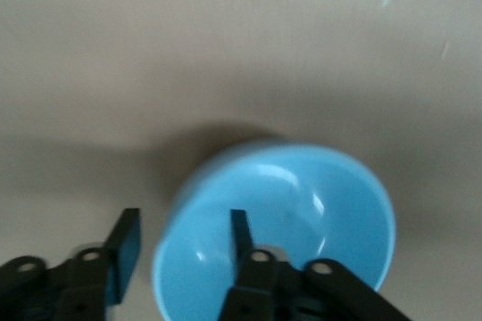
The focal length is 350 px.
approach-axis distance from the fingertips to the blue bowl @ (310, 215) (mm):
52
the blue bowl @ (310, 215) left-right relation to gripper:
right
